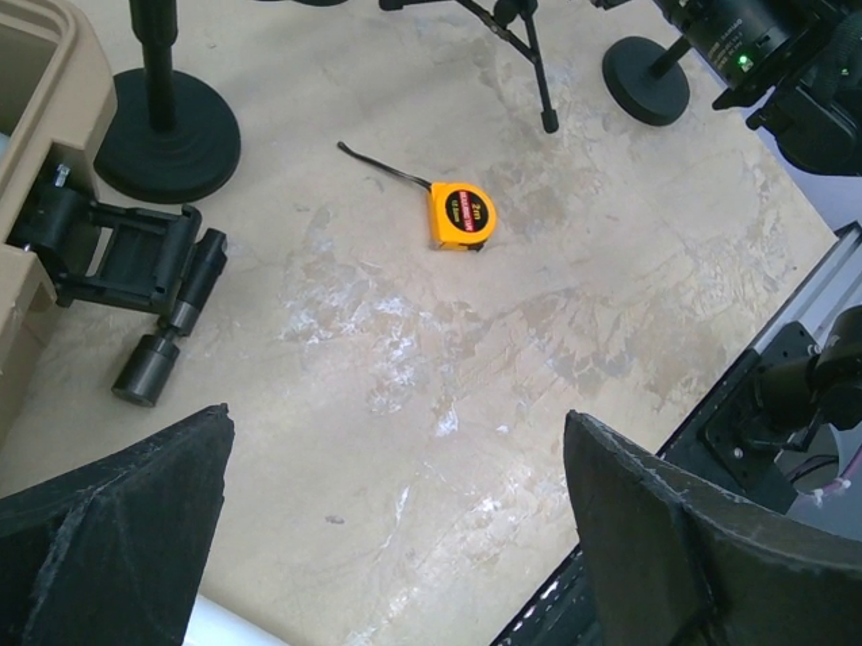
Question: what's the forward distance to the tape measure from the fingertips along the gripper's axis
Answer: 31.6 cm

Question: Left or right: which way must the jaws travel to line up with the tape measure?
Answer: right

